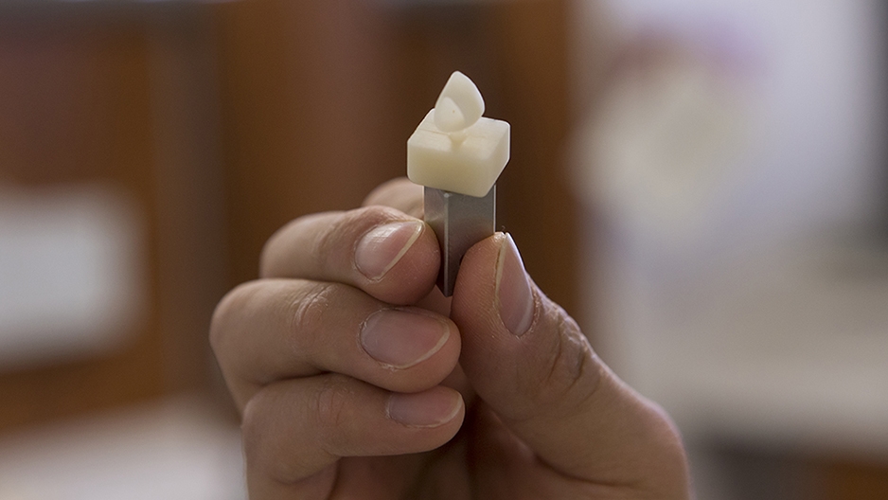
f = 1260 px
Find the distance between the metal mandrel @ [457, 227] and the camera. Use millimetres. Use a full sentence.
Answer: The metal mandrel @ [457, 227] is at a depth of 194 mm.
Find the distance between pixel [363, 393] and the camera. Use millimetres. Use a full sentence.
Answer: Pixel [363, 393] is at a depth of 204 mm.
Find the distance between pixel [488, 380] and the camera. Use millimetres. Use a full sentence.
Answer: Pixel [488, 380] is at a depth of 209 mm.
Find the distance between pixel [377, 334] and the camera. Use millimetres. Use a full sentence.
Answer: Pixel [377, 334] is at a depth of 198 mm.
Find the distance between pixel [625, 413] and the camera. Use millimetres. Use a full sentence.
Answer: Pixel [625, 413] is at a depth of 226 mm.
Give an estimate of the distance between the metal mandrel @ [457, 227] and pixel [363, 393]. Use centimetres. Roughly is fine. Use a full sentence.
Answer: The 3D distance between the metal mandrel @ [457, 227] and pixel [363, 393] comes to 3 cm.
